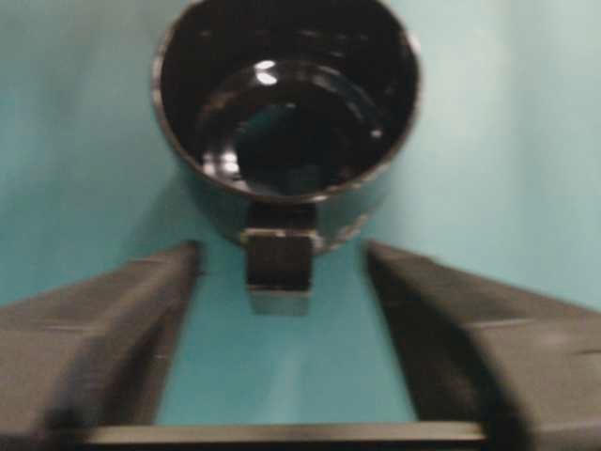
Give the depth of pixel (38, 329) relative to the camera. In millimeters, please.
Approximately 91 millimeters.

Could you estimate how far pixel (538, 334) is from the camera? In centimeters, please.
Close to 9.4 centimeters.

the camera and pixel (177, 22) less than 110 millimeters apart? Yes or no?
No

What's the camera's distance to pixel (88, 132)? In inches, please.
8.3 inches, roughly.

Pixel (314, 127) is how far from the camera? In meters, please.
About 0.178 meters from the camera.

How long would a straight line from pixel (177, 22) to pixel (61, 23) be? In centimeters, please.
Around 10.0 centimeters.

